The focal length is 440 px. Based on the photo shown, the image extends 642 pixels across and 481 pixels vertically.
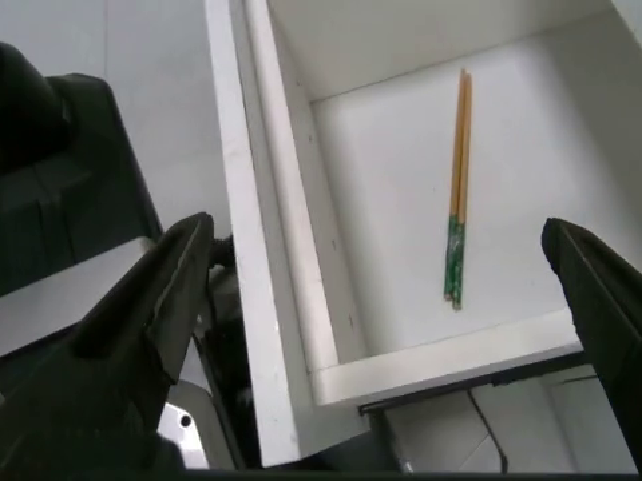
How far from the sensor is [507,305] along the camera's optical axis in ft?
1.097

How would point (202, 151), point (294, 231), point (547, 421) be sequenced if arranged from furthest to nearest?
point (202, 151) > point (547, 421) > point (294, 231)

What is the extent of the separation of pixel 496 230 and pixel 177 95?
36.89 inches

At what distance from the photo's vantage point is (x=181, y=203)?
967mm

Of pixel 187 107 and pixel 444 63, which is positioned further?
pixel 187 107

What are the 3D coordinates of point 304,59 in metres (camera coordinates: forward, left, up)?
(0.414, 0.015, 0.171)

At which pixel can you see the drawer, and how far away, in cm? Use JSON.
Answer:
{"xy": [273, 267], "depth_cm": 23.6}

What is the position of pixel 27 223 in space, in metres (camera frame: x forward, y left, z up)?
(0.402, 0.258, 0.015)

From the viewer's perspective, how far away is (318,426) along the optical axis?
22.4 cm

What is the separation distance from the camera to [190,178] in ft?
3.223

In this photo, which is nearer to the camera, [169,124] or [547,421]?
[547,421]

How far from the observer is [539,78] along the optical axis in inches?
15.48

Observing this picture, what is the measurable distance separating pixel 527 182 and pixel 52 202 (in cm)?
41.8

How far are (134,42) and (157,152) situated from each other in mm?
376

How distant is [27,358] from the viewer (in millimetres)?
354

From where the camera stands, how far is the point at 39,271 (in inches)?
15.04

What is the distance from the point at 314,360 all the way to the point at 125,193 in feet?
0.834

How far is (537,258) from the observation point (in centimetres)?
33.9
